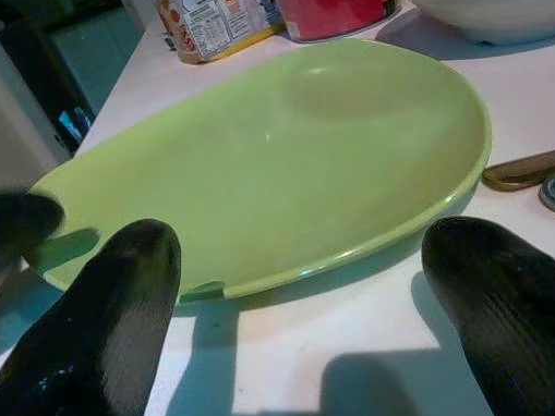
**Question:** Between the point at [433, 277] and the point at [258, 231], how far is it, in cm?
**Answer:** Around 9.3 centimetres.

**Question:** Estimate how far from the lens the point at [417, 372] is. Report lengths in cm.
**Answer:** Around 11.0 centimetres.

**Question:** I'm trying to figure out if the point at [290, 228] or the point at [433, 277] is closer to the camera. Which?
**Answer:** The point at [433, 277].

